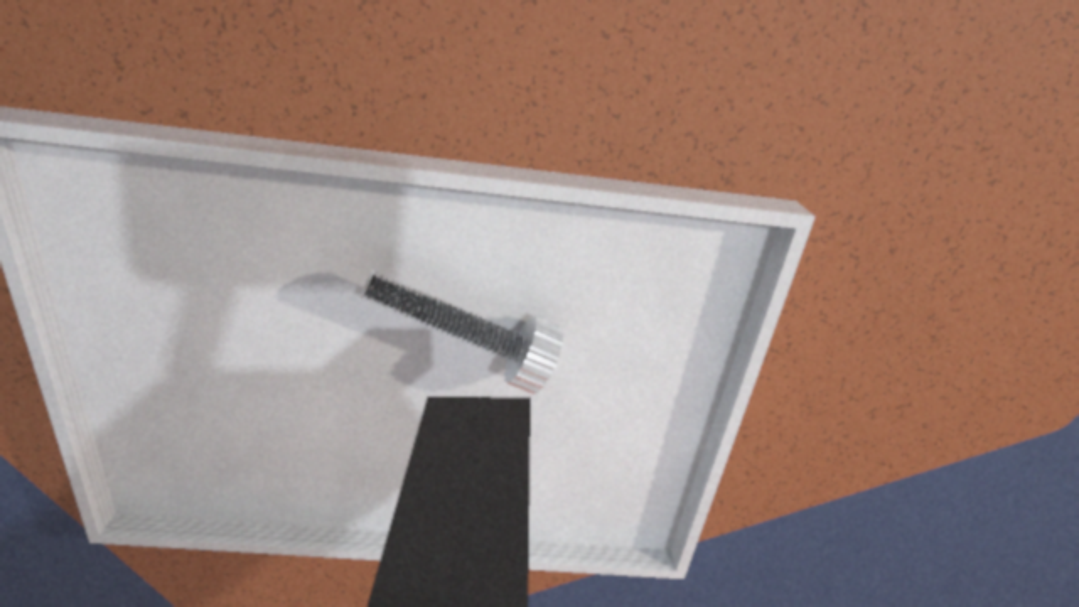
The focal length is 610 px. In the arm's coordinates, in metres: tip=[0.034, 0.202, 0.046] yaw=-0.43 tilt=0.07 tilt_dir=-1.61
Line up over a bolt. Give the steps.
Bolt: at (523, 348)
Going straight down, the gripper lands at: (495, 255)
Error right in the image ≈ 0.009 m
Error up in the image ≈ -0.025 m
Image right, in the arm's axes = (cos(yaw), sin(yaw)) = (cos(-0.43), sin(-0.43)) = (0.909, -0.417)
Image up, in the arm's axes = (-sin(yaw), cos(yaw)) = (0.417, 0.909)
Move = error right · image right + error up · image up = 0.009 · (0.909, -0.417) + (-0.025) · (0.417, 0.909) = (-0.002, -0.026) m
Target = tip + move = (0.034, 0.202) + (-0.002, -0.026) = (0.032, 0.176) m
Distance to move = √((-0.002)² + (-0.026)²) = 0.026 m
Lined up before moving (within 0.02 m)? 0.026 ≥ 0.02, so no
